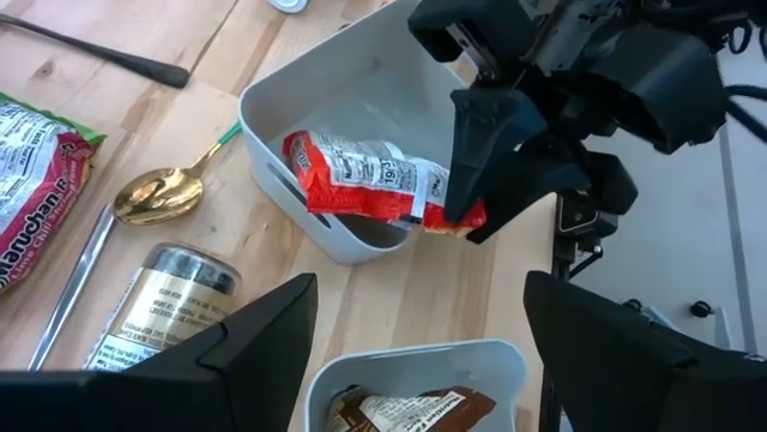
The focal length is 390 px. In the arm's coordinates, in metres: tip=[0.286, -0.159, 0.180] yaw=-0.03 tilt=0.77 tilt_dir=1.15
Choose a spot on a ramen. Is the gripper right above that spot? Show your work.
Ramen: pixel (373, 186)
Where the gripper would land: (309, 331)
Error right in the image ≈ 0.014 m
Error up in the image ≈ 0.071 m
Image right, in the arm's axes = (cos(yaw), sin(yaw)) = (cos(-0.03), sin(-0.03)) = (1.000, -0.030)
Image up, in the arm's axes = (-sin(yaw), cos(yaw)) = (0.030, 1.000)
Move = error right × image right + error up × image up = 0.014 × (1.000, -0.030) + 0.071 × (0.030, 1.000) = (0.016, 0.071) m
Target = tip + move = (0.286, -0.159) + (0.016, 0.071) = (0.302, -0.088) m
Length of the move = √(0.016² + 0.071²) = 0.073 m
Lined up (within 0.02 m)? 0.073 ≥ 0.02, so no
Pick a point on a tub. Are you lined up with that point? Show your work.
Tub: pixel (360, 99)
Where the gripper would land: (309, 331)
Error right in the image ≈ 0.033 m
Error up in the image ≈ 0.207 m
Image right, in the arm's axes = (cos(yaw), sin(yaw)) = (cos(-0.03), sin(-0.03)) = (1.000, -0.030)
Image up, in the arm's axes = (-sin(yaw), cos(yaw)) = (0.030, 1.000)
Move = error right × image right + error up × image up = 0.033 × (1.000, -0.030) + 0.207 × (0.030, 1.000) = (0.039, 0.206) m
Target = tip + move = (0.286, -0.159) + (0.039, 0.206) = (0.325, 0.047) m
Length of the move = √(0.039² + 0.206²) = 0.210 m
Lined up (within 0.02 m)? 0.210 ≥ 0.02, so no
